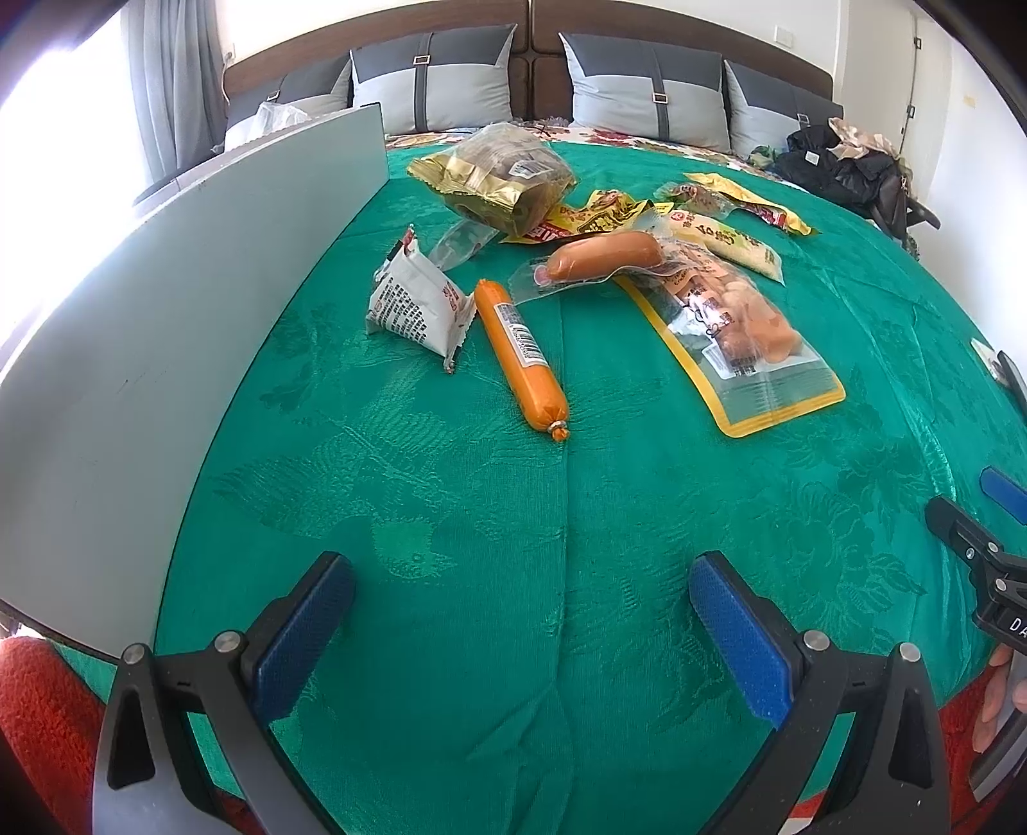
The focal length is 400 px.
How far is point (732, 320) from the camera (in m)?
0.154
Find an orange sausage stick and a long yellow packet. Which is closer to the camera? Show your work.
Orange sausage stick: at (536, 390), depth ≈ 13.9 cm
Long yellow packet: at (718, 184), depth ≈ 32.6 cm
Comparison: 13.9 < 32.6
Closer to the camera: orange sausage stick
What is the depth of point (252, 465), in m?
0.135
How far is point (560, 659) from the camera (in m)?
0.096
